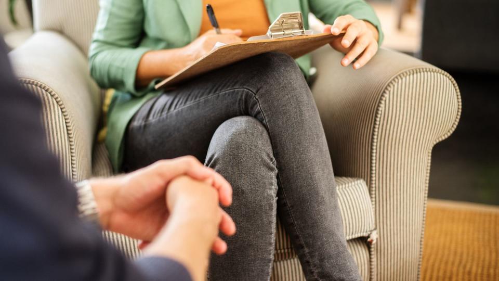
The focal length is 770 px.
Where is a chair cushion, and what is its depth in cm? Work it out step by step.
Location: (284, 247)
Opposite edges: (94, 175), (373, 216)
Apparent span = √((373 − 94)² + (216 − 175)²) = 282 px
Actual span ≈ 49.0 cm
Depth = focal length × actual span ÷ apparent span = 770 × 49.0 ÷ 282 = 133.8 cm
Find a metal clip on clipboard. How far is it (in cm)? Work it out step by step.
Location: (285, 27)
Opposite edges: (248, 39), (302, 22)
Apparent span = √((302 − 248)² + (39 − 22)²) = 57 px
Actual span ≈ 9.5 cm
Depth = focal length × actual span ÷ apparent span = 770 × 9.5 ÷ 57 = 128.3 cm
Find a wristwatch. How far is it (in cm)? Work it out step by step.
Location: (87, 202)
Opposite edges: (81, 181), (92, 221)
Apparent span = √((92 − 81)² + (221 − 181)²) = 41 px
Actual span ≈ 5.2 cm
Depth = focal length × actual span ÷ apparent span = 770 × 5.2 ÷ 41 = 97.7 cm
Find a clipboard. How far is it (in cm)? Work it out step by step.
Location: (254, 46)
Opposite edges: (154, 87), (341, 35)
Apparent span = √((341 − 154)² + (87 − 35)²) = 194 px
Actual span ≈ 32.0 cm
Depth = focal length × actual span ÷ apparent span = 770 × 32.0 ÷ 194 = 127.0 cm
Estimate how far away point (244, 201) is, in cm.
118.2
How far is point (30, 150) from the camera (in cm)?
76.1
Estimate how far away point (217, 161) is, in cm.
119.2
